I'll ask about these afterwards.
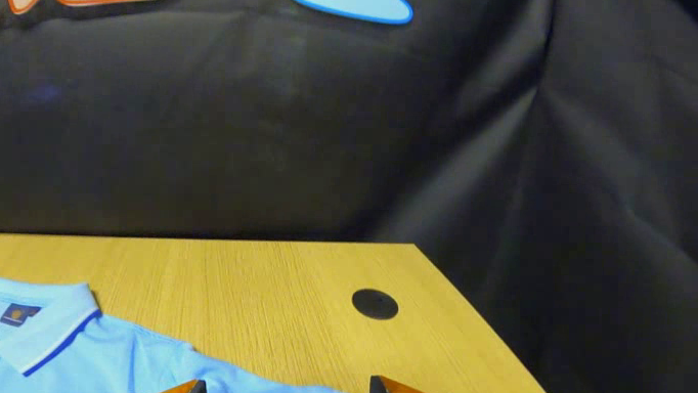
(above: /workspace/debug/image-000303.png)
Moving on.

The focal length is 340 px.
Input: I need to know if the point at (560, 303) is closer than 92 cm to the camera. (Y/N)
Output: Y
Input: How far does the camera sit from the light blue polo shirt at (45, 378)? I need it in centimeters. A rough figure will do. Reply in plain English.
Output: That's 12 cm.
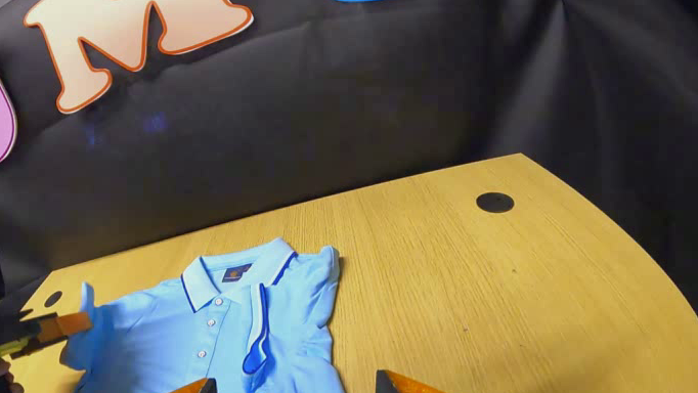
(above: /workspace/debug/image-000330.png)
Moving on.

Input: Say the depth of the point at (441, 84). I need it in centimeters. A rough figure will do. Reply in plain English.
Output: Approximately 51 cm.
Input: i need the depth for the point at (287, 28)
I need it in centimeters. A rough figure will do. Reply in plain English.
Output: Looks like 42 cm.
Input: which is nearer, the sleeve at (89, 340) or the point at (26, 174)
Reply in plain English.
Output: The sleeve at (89, 340).
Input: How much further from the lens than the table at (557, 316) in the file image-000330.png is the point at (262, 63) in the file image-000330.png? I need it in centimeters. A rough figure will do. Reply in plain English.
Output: 18 cm, approximately.
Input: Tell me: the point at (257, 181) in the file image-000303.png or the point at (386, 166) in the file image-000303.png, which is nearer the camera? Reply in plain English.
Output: The point at (257, 181) in the file image-000303.png, by the look of it.
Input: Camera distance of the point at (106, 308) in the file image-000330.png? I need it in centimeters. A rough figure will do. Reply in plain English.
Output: 36 cm, roughly.
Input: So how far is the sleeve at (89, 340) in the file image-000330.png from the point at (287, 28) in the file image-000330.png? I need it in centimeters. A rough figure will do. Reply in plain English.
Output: Approximately 55 cm.
